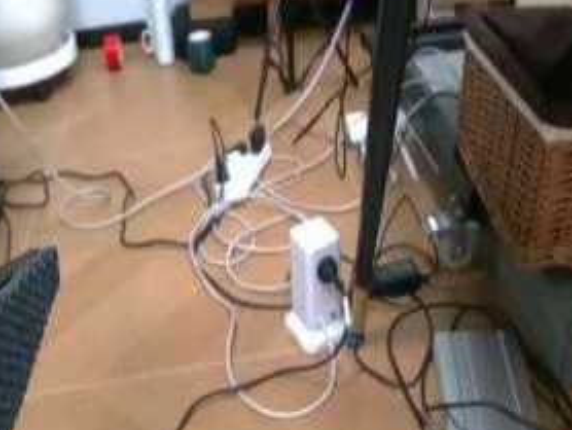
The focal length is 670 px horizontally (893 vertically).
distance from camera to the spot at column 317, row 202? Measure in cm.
157.7 cm.
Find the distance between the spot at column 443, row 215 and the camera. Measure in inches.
52.6 in.
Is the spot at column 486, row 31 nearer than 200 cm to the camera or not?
Yes.
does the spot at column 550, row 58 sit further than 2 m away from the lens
No.
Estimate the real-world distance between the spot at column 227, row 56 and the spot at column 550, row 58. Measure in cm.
127.8 cm.
